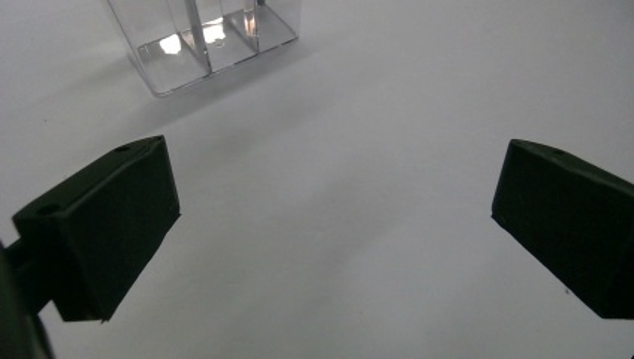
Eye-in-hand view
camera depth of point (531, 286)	19 cm
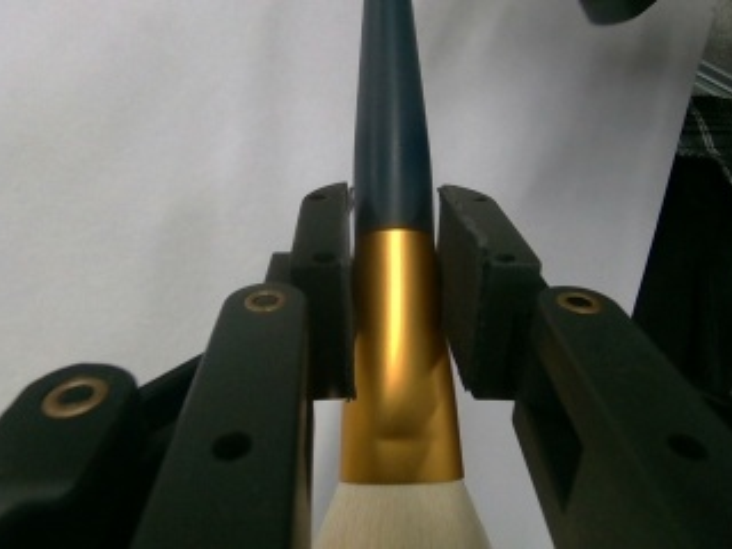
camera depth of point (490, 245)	9 cm
